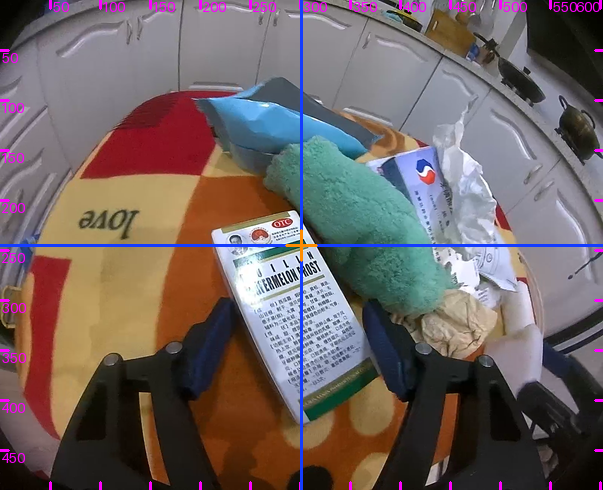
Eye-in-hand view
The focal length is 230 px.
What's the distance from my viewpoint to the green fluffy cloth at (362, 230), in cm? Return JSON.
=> {"estimate_cm": 11.2}
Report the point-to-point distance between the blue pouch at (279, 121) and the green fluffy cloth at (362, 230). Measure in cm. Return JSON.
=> {"estimate_cm": 7.4}
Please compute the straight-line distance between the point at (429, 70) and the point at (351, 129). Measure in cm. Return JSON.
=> {"estimate_cm": 136.2}
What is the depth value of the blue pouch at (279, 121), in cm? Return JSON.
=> {"estimate_cm": 11.3}
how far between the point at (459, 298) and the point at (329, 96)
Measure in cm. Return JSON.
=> {"estimate_cm": 133.0}
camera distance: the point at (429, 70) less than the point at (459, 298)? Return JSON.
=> {"estimate": false}
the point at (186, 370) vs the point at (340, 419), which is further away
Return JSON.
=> {"estimate": "point at (340, 419)"}
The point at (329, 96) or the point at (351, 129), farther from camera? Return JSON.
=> {"estimate": "point at (329, 96)"}
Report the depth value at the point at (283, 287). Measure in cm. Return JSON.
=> {"estimate_cm": 10.9}
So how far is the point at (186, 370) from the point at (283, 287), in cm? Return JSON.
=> {"estimate_cm": 5.9}
